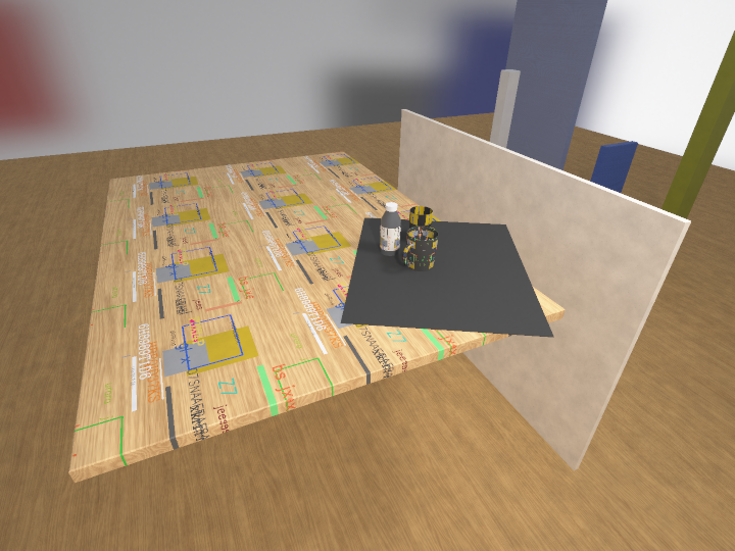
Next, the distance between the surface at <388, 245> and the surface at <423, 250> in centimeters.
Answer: roughly 12 centimetres
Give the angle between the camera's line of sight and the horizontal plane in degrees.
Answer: roughly 32 degrees
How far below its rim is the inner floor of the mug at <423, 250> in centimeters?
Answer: roughly 8 centimetres
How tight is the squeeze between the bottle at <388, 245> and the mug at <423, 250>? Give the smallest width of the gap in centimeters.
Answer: roughly 4 centimetres
